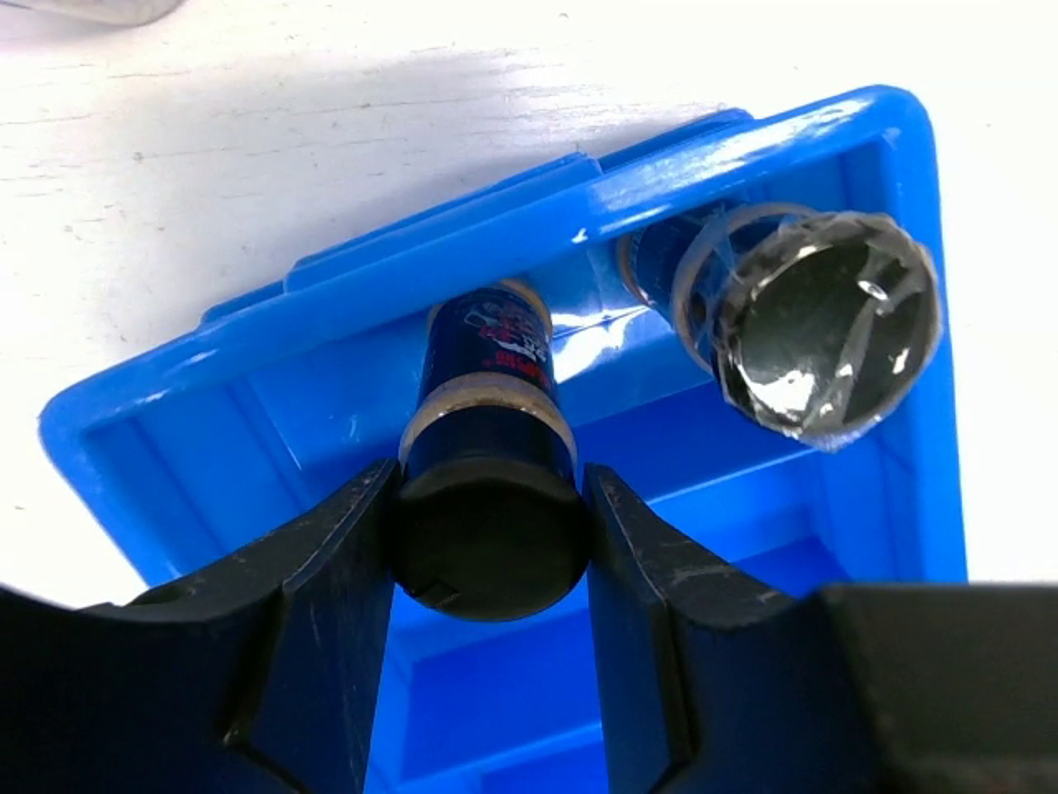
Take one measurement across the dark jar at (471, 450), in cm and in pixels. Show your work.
True size ≈ 3.6 cm
Edge pixels: (399, 450), (576, 450)
Apparent size = 576 - 399 = 177 px
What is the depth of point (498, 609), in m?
0.121
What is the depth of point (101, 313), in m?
0.217
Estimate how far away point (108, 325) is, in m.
0.219
